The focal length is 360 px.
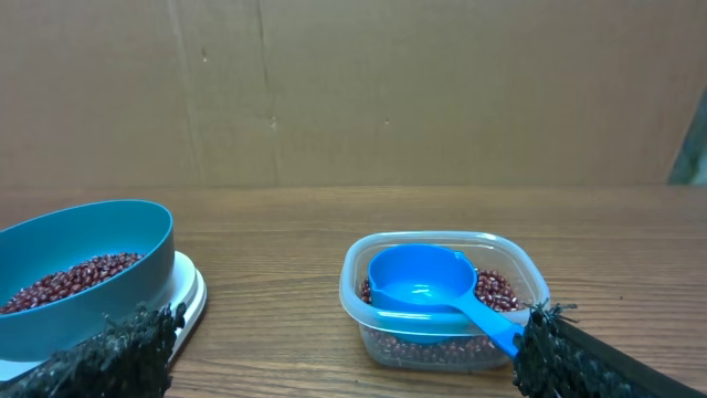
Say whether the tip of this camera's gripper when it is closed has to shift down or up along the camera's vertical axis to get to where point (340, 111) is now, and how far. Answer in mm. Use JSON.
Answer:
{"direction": "up", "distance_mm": 175}

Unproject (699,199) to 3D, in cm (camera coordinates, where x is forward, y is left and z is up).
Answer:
(53.8, -52.8, -0.4)

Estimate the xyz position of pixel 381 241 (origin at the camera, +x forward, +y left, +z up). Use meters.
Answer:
(0.341, -0.029, -0.042)

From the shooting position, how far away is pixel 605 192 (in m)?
0.574

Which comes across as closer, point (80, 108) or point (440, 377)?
point (440, 377)

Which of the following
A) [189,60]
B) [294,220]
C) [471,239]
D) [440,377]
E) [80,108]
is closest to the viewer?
[440,377]

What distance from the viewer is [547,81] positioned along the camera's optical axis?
1.783 ft

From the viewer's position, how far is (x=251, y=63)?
22.29 inches

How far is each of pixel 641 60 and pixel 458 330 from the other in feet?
1.750

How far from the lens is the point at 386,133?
59.7 cm

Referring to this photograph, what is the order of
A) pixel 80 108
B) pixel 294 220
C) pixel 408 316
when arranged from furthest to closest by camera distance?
1. pixel 80 108
2. pixel 294 220
3. pixel 408 316

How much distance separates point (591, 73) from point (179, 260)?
61.9 cm

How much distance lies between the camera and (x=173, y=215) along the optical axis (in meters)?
0.563

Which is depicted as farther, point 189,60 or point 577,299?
point 189,60

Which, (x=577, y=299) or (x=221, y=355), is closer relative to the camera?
(x=221, y=355)

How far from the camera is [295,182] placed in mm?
646

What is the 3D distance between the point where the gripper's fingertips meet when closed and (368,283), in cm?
21.4

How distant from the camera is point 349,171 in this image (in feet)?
2.066

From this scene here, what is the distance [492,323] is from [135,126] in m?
0.645

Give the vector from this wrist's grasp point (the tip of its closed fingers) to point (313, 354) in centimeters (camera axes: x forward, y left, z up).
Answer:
(21.7, 3.3, -10.2)

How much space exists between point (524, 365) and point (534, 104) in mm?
557

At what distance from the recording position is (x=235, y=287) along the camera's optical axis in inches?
15.61

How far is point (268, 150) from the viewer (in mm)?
625

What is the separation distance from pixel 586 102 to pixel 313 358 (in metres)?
0.547

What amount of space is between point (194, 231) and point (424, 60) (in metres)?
0.425

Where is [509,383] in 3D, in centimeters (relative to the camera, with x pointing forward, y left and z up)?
(27.9, -12.5, -14.6)

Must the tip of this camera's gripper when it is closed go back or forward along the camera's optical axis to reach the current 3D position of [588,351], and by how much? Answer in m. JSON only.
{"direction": "back", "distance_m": 0.025}
